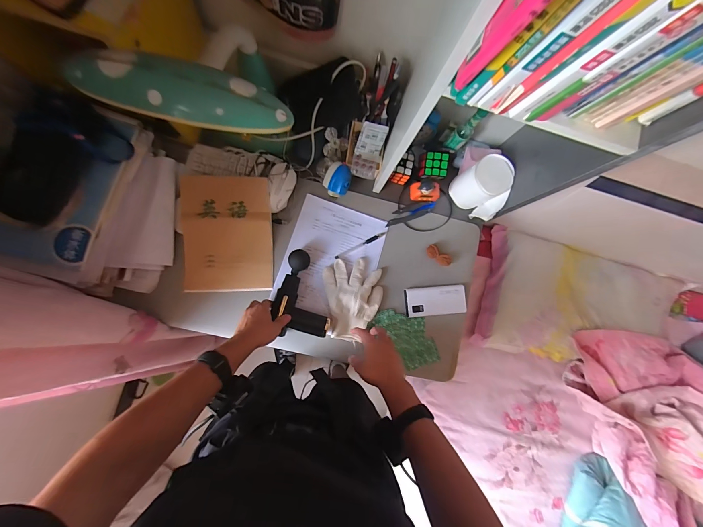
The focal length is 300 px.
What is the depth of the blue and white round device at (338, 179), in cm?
71.4
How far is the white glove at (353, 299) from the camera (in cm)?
67.6
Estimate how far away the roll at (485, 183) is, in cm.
71.5
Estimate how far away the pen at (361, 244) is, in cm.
73.2
